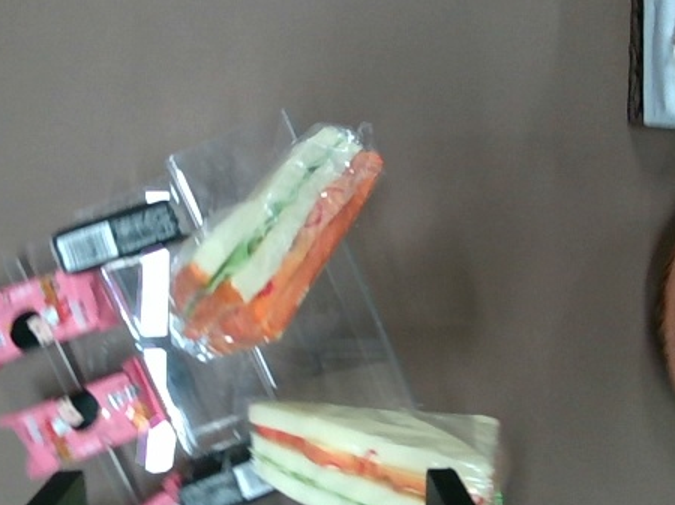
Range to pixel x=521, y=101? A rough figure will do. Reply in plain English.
Pixel x=521, y=101 is at a depth of 20 in.
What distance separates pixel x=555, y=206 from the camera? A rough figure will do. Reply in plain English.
Pixel x=555, y=206 has a depth from the camera of 20 in.
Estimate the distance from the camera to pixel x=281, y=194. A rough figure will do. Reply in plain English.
From the lens, pixel x=281, y=194 is about 11 in away.
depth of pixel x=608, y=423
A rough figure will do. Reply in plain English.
Relative to the camera, pixel x=608, y=423 sits at a depth of 21 in.
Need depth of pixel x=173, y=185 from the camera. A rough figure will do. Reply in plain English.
Looking through the camera, pixel x=173, y=185 is about 19 in away.
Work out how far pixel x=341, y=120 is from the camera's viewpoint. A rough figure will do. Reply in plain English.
From the look of it, pixel x=341, y=120 is 19 in from the camera.
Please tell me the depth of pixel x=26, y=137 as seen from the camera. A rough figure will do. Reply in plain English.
Pixel x=26, y=137 has a depth from the camera of 18 in.
